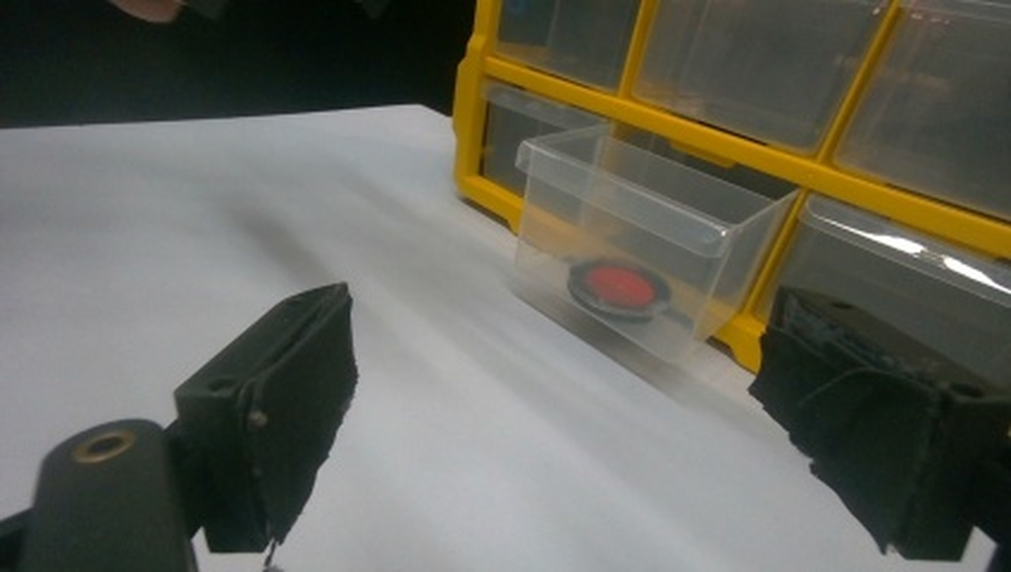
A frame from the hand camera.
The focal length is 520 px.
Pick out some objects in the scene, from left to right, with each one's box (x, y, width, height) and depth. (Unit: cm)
yellow drawer organizer: [453, 0, 558, 369], 25.6 cm
clear plastic drawer: [496, 0, 143, 91], 33.5 cm
clear plastic drawer: [517, 129, 277, 233], 24.2 cm
red and black disc: [567, 260, 103, 62], 26.8 cm
clear plastic drawer: [634, 0, 253, 153], 26.3 cm
clear plastic drawer: [775, 198, 236, 190], 23.5 cm
clear plastic drawer: [837, 0, 174, 222], 22.5 cm

